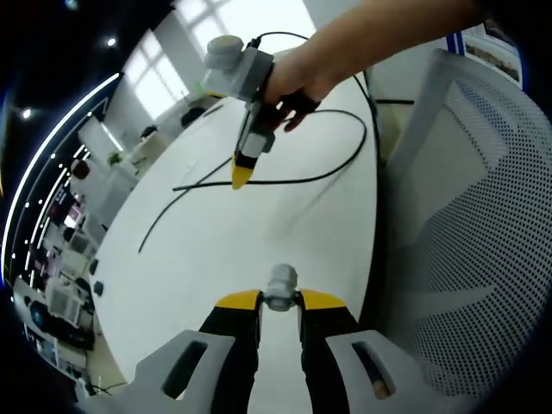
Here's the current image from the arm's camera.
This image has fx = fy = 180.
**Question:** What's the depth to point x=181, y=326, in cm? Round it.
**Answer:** Around 24cm.

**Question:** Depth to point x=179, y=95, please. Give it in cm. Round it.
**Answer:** Around 245cm.

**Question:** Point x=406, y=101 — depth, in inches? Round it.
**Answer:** Around 68in.

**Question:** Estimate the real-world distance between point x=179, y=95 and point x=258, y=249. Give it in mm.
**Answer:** Around 3490mm.

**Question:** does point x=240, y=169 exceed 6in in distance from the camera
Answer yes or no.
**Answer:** Yes.

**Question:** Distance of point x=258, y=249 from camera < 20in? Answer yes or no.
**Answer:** Yes.

